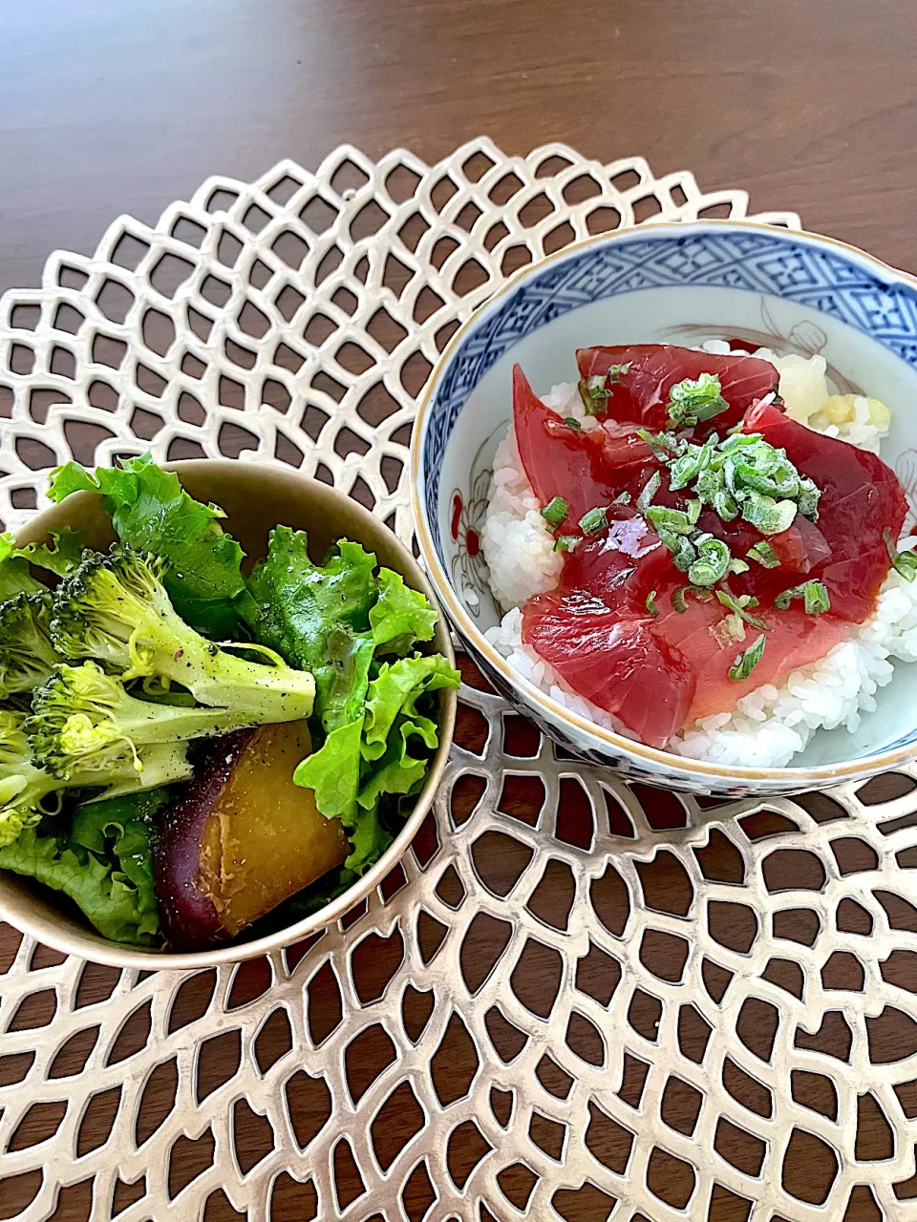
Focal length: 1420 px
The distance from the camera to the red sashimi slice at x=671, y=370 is 0.347 m.
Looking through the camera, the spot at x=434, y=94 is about 0.423 m away.
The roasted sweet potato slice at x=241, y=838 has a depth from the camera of 0.292 m.
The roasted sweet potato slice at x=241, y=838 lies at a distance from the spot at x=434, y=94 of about 0.243 m.
